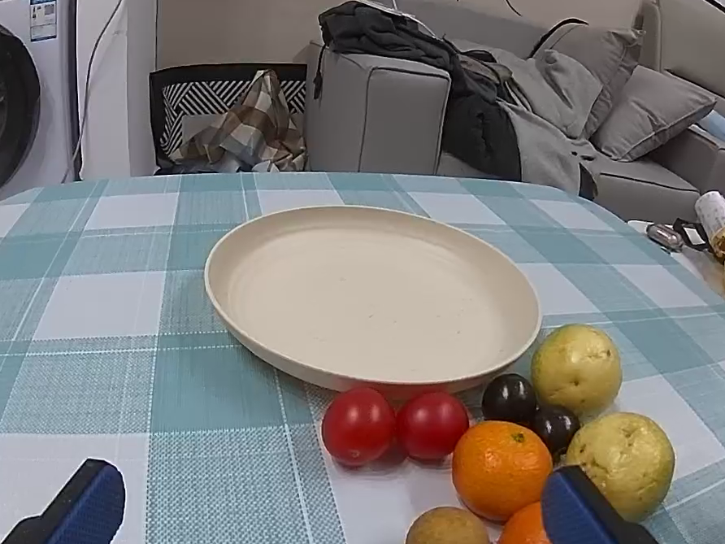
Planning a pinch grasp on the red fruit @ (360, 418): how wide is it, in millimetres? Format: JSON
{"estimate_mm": 30}
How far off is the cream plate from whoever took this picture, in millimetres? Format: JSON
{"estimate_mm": 305}
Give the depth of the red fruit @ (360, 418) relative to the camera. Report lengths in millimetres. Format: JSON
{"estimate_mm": 190}
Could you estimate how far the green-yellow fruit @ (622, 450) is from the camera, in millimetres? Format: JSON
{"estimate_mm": 159}
